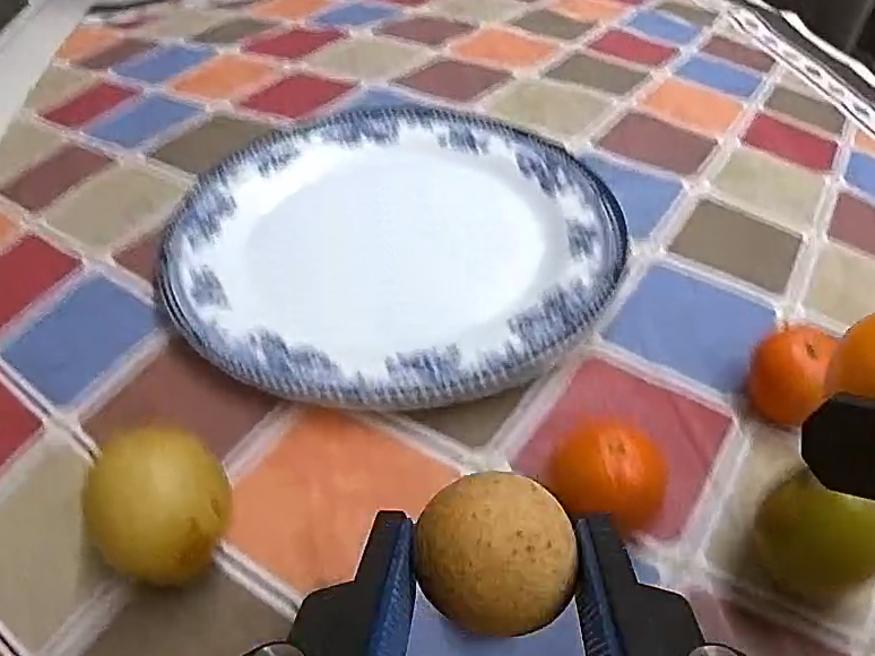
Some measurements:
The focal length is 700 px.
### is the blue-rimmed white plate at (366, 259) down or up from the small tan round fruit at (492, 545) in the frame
up

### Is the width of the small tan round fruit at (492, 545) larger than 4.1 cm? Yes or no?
no

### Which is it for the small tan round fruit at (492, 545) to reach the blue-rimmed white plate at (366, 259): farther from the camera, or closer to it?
farther

